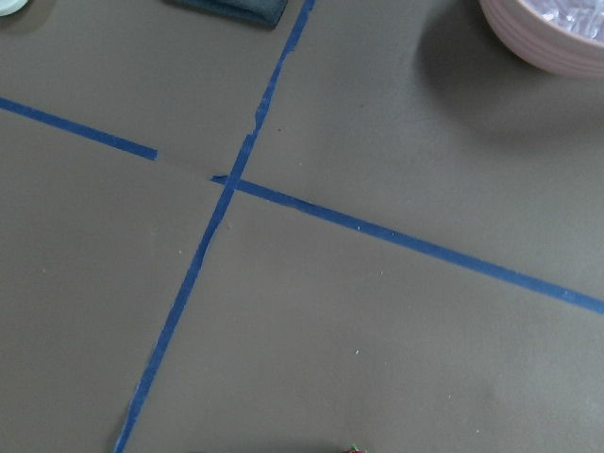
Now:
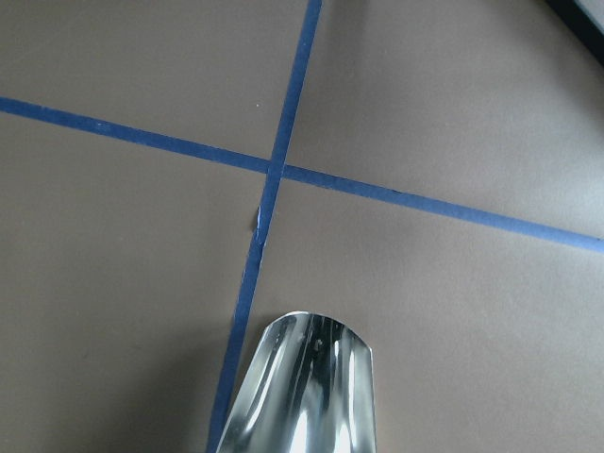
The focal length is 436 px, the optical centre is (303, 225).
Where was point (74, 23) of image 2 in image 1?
[545, 203]
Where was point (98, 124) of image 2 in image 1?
[569, 295]
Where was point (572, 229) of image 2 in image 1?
out of view
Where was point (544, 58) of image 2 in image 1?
out of view
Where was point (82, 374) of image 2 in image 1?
out of view
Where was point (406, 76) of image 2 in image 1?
out of view
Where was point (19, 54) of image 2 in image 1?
[500, 227]
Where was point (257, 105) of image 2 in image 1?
out of view
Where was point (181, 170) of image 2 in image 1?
out of view
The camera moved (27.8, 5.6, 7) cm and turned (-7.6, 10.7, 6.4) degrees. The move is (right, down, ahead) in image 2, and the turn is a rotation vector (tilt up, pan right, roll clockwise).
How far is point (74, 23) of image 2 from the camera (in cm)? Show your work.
Same point in image 1: (545, 203)
Lens distortion: small
Without the rotation = (545, 203) rotated by (7.6, -10.7, -6.4) degrees = (444, 127)
Shift in x = 444 − 74 = 370 px
Pixels from centre = 444 − 303 = 141 px
Depth = (focal length × move right − pixels from centre × move ahead) ÷ shift = (436 × 27.8 − 141 × 7) ÷ 370 = (12120.8 − 987) ÷ 370 = 11133.8 ÷ 370 = 30.1 cm
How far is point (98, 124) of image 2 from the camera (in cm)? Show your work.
Same point in image 1: (569, 295)
Lens distortion: small
Without the rotation = (569, 295) rotated by (7.6, -10.7, -6.4) degrees = (468, 210)
Shift in x = 468 − 98 = 370 px
Pixels from centre = 468 − 303 = 165 px
Depth = (focal length × move right − pixels from centre × move ahead) ÷ shift = (436 × 27.8 − 165 × 7) ÷ 370 = (12120.8 − 1155) ÷ 370 = 10965.8 ÷ 370 = 29.6 cm
